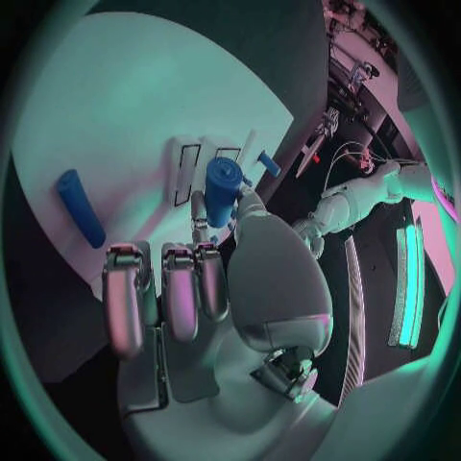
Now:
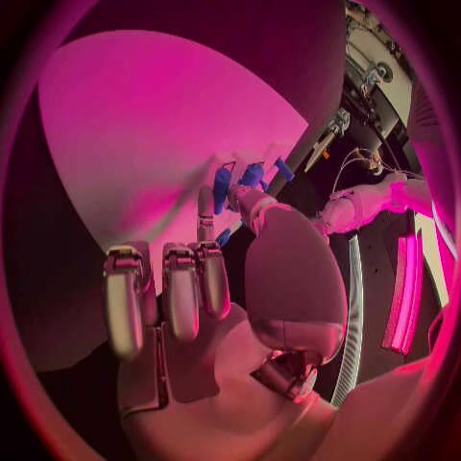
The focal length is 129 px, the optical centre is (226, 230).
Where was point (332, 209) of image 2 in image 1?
[325, 208]
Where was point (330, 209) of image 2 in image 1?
[323, 208]
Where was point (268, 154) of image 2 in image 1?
[249, 143]
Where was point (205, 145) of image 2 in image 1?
[164, 125]
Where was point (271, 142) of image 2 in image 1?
[251, 131]
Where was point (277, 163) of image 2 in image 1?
[261, 158]
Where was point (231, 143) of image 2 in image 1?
[199, 125]
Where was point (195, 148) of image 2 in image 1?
[152, 128]
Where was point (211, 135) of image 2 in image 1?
[171, 113]
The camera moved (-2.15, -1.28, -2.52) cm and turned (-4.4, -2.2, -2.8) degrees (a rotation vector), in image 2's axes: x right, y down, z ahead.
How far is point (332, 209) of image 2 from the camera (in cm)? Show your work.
In image 1: (325, 208)
Lens distortion: too large to triangulate
Depth by eye ≈ 33.2 cm
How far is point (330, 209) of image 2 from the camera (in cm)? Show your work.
In image 1: (323, 208)
Lens distortion: too large to triangulate
Depth by eye ≈ 33.9 cm
